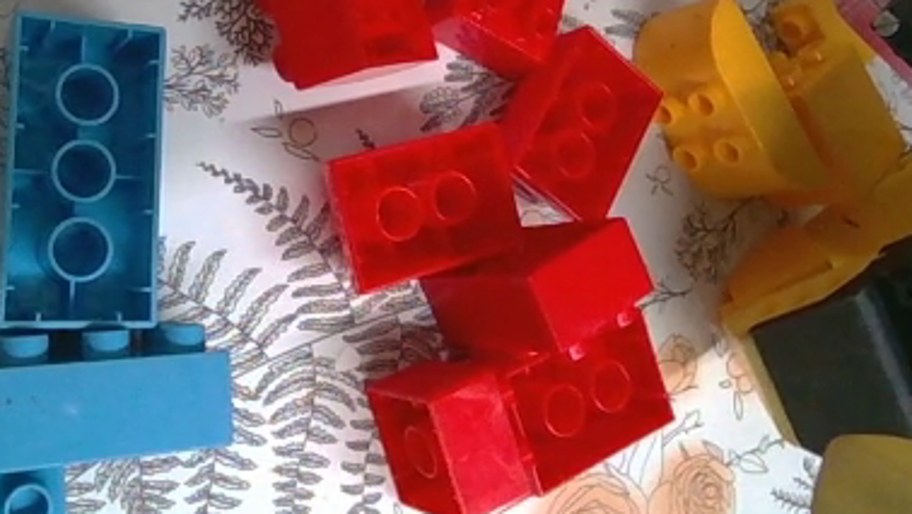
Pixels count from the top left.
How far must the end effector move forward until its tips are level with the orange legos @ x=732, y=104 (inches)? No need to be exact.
7 in
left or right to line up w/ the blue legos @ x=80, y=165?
left
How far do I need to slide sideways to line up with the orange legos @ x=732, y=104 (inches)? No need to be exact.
right by 4 in
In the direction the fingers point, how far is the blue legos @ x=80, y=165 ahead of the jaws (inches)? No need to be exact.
4 in
